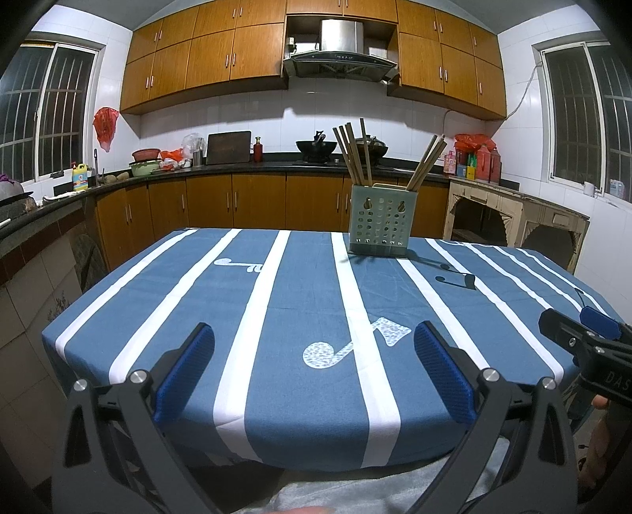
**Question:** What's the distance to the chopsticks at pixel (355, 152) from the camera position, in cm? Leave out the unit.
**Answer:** 39.7

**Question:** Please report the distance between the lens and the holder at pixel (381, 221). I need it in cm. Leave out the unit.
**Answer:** 46.8

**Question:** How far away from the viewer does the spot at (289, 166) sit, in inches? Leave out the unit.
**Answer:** 59.4

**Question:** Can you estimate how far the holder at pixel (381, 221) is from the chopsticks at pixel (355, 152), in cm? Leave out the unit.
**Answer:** 14.7

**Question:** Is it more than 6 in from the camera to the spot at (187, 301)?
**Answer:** Yes.

